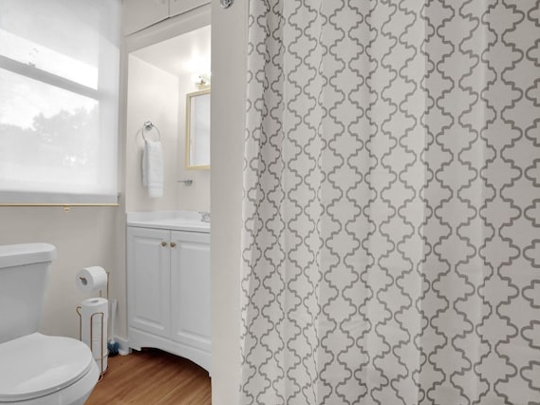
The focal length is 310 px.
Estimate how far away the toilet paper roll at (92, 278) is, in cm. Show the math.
Edges: (77, 278), (108, 278)
Real size ≈ 17.2 cm
Size in pixels = 108 - 77 = 31 px
Depth = focal length · real size / size in pixels = 310 · 17.2 / 31 = 172.0 cm
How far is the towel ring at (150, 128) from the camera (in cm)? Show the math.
Edges: (147, 121), (147, 141)
Real size ≈ 14.3 cm
Size in pixels = 141 - 121 = 20 px
Depth = focal length · real size / size in pixels = 310 · 14.3 / 20 = 221.7 cm
